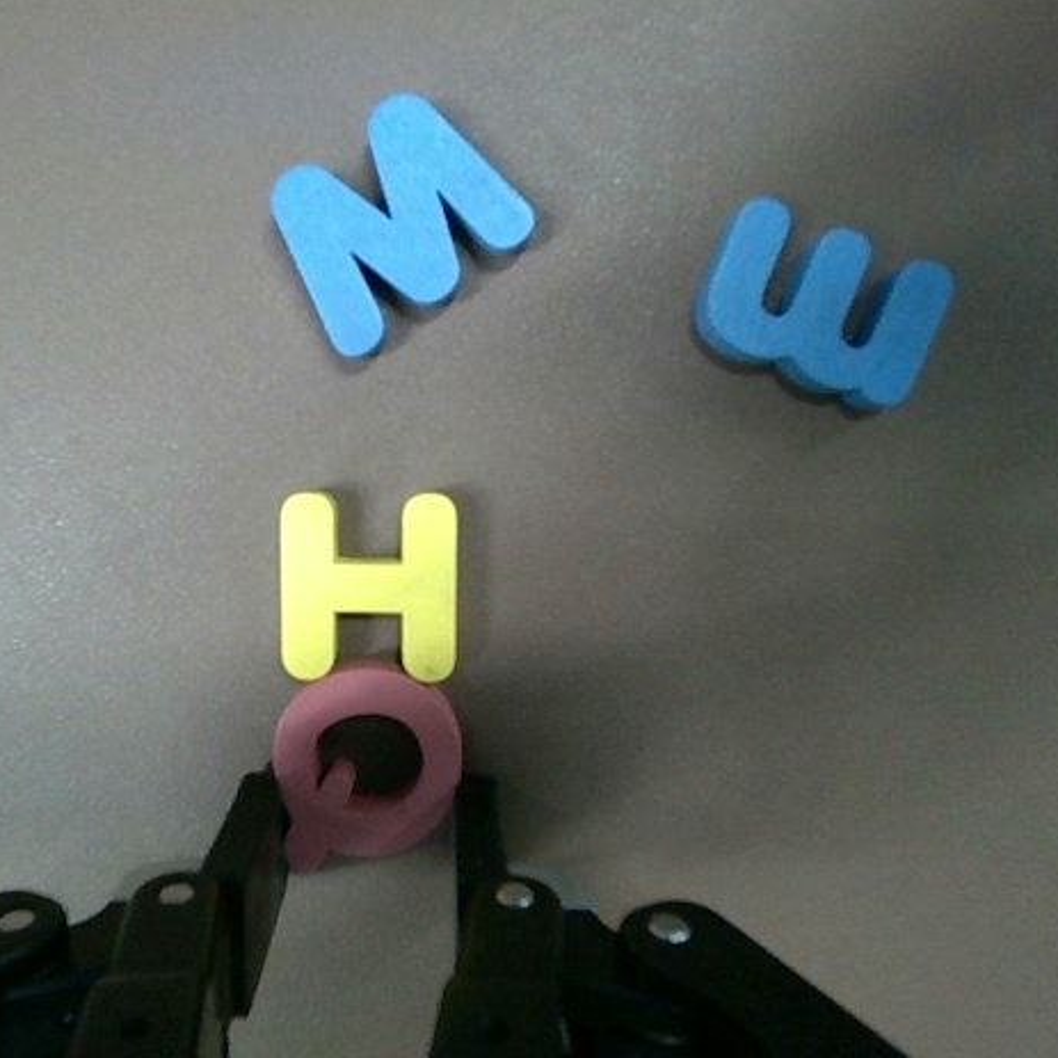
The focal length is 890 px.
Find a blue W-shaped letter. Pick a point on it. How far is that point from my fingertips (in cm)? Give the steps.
Where the fingertips would meet: pixel (367, 854), depth ≈ 16.4 cm
Blue W-shaped letter: pixel (337, 234), depth ≈ 14.3 cm
Forward = object depth − fingertip depth = 14.3 − 16.4 = -2.1 cm
Right of the fingertips ≈ -0.4 cm
Down from the fingertips ≈ -10.8 cm
Total distance = √(forward² + right² + down²) = √((-2.1)² + (-0.4)² + (-10.8)²) = 11.0 cm
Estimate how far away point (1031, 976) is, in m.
0.155
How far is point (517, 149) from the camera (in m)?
0.148
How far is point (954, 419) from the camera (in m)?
0.149
